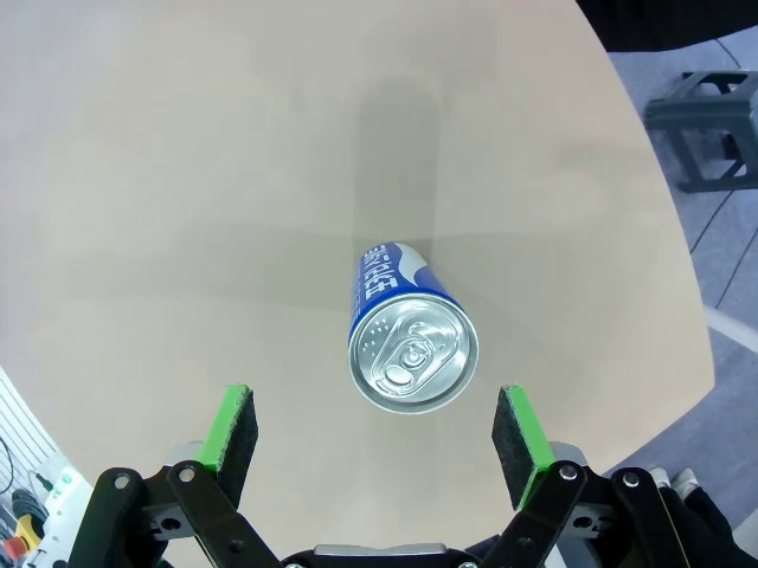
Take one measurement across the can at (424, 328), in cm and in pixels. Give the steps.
True size ≈ 4.8 cm
Edge pixels: (351, 328), (473, 328)
Size in pixels = 473 - 351 = 122 px
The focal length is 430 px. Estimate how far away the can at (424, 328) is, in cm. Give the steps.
Distance = focal length · true size / size in pixels = 430 · 4.8 / 122 = 16.9 cm
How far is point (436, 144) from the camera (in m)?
0.27
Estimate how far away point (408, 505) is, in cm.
34.6
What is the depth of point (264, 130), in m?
0.26
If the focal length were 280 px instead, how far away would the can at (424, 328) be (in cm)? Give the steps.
Distance = focal length · true size / size in pixels = 280 · 4.8 / 122 = 11.0 cm
